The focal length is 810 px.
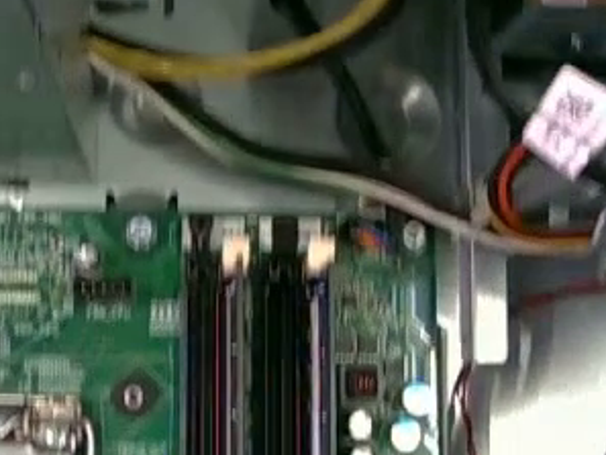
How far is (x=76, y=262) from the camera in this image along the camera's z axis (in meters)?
0.21

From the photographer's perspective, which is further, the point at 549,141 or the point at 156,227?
the point at 156,227

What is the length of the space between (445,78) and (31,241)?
0.416 feet

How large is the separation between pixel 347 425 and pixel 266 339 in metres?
0.03

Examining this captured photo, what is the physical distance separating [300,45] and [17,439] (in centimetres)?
11.7

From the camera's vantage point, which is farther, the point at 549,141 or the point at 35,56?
the point at 549,141

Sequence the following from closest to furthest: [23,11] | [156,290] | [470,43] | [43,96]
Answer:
[23,11] < [43,96] < [156,290] < [470,43]

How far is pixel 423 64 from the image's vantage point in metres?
0.25

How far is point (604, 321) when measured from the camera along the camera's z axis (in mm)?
245

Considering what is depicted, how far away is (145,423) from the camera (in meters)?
0.20

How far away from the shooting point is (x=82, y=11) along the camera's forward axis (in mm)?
198

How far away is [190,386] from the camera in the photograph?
0.673 ft

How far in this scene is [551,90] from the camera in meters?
0.16

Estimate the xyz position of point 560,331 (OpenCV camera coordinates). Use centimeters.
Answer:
(7.3, 3.0, 24.2)

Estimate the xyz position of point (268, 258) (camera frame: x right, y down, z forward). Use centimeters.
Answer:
(-0.9, 0.8, 21.2)

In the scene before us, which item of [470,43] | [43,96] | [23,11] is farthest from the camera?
[470,43]

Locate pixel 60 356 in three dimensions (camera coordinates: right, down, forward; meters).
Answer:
(-0.063, 0.033, 0.203)

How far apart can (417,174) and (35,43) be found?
13.1cm

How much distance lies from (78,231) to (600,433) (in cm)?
15.8

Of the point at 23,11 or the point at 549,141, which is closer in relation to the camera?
the point at 23,11

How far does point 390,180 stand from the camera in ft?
0.72

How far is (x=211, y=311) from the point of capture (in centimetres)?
20.9

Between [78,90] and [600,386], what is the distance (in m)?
0.17
